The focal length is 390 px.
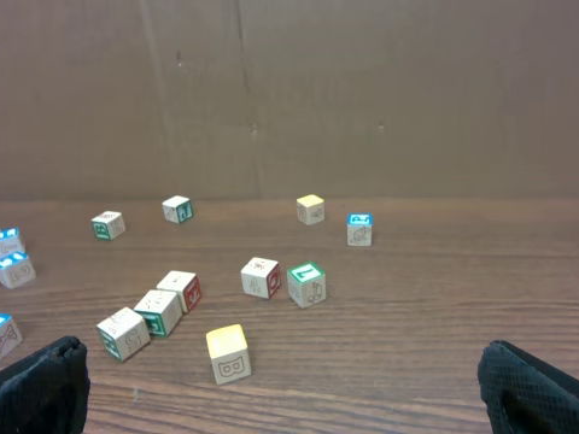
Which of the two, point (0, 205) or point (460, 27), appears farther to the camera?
point (0, 205)

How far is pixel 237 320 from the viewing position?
1.264 feet

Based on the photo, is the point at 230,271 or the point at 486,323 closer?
the point at 486,323

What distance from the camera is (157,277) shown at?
1.523 feet

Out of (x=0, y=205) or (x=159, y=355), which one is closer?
(x=159, y=355)

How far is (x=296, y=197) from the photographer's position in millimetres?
642

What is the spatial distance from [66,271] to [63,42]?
14.22 inches

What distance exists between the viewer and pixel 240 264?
1.554 ft

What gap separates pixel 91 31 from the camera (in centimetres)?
58.4

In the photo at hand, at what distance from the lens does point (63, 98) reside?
2.107ft

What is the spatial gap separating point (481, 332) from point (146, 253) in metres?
0.402

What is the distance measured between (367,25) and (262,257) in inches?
13.16

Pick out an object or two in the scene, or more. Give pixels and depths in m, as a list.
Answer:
- trio (158, 312): 0.359 m
- yellow cube (227, 353): 0.306 m

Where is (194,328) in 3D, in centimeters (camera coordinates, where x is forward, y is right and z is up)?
(37.8, -9.1, -10.7)

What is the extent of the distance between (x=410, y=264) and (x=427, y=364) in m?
0.147

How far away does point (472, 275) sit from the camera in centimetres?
41.6

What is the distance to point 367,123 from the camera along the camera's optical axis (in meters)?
0.571

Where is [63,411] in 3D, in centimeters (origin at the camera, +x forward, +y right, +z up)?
(8.5, -4.9, -4.2)
